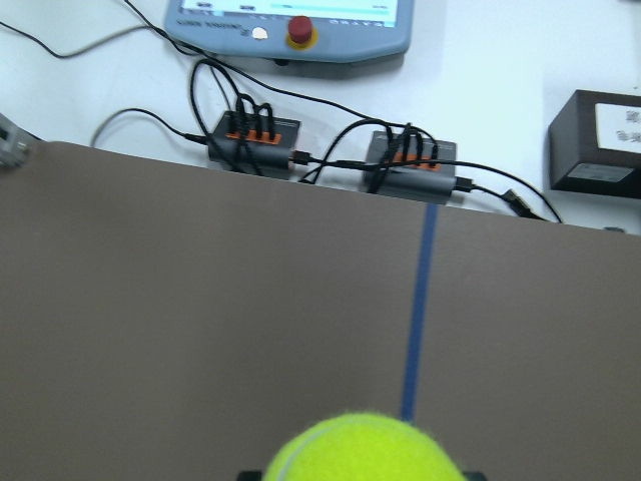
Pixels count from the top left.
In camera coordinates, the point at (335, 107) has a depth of 0.507 meters.
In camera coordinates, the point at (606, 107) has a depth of 0.434 meters.
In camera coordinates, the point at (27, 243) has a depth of 0.354 meters.
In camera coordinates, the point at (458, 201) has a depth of 0.467 meters.
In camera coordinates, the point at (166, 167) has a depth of 0.373 meters.
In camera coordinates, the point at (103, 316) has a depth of 0.340 meters.
